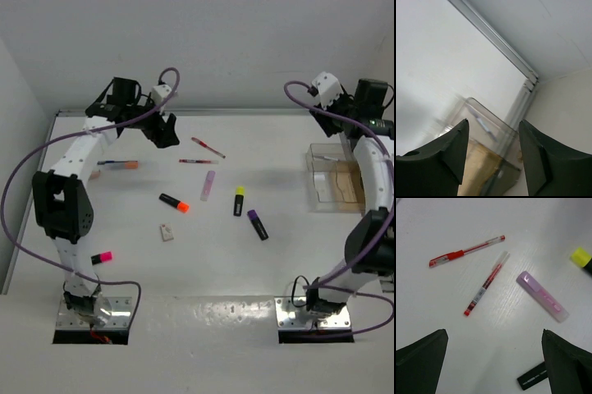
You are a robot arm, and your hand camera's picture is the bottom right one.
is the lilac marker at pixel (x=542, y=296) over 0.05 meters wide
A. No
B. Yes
A.
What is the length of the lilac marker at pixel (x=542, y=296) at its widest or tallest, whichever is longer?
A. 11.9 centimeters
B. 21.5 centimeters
A.
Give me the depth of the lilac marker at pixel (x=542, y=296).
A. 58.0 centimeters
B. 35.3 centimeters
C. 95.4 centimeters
B.
